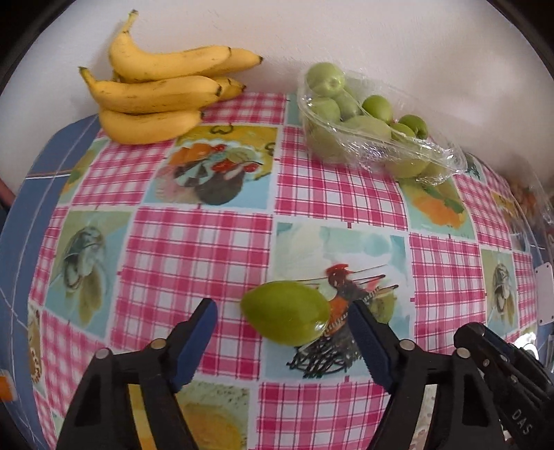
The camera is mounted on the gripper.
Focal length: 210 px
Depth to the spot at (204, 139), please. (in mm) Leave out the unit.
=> 199
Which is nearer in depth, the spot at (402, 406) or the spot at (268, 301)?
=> spot at (402, 406)
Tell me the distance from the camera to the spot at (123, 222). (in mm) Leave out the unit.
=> 155
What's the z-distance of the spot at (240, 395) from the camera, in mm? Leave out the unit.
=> 116
